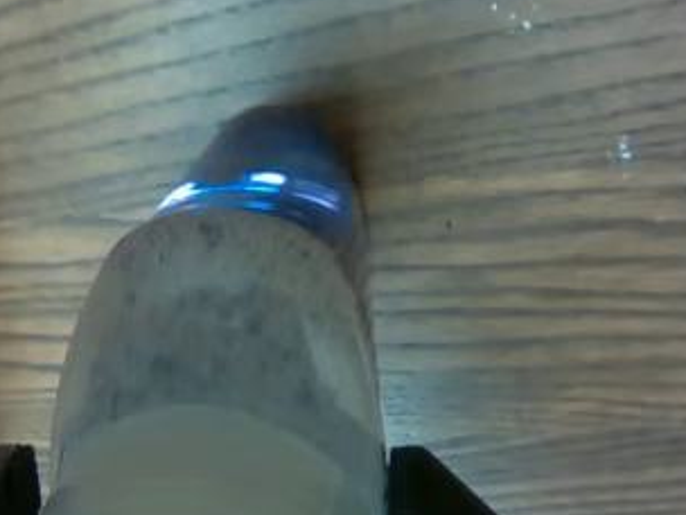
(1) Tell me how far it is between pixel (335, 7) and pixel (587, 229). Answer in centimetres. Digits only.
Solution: 8.2
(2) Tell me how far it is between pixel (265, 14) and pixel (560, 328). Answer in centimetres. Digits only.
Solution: 10.9
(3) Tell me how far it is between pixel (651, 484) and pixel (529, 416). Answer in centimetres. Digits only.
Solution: 3.7
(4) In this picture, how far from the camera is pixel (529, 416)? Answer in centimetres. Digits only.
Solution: 21.0
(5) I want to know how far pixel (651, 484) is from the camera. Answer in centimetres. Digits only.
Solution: 21.6
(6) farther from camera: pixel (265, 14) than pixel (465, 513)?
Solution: yes
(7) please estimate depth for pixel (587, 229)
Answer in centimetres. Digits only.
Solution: 19.3
